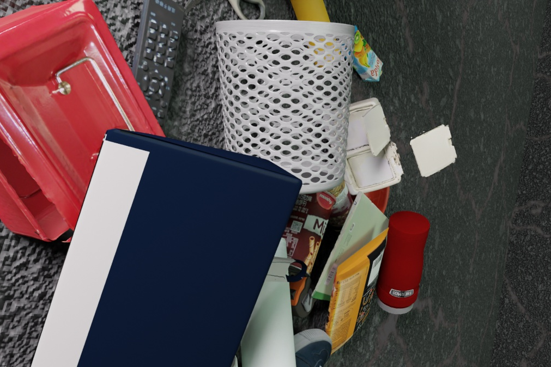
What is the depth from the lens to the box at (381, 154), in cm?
75.8
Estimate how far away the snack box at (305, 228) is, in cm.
72.0
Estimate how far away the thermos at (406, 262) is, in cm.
98.7
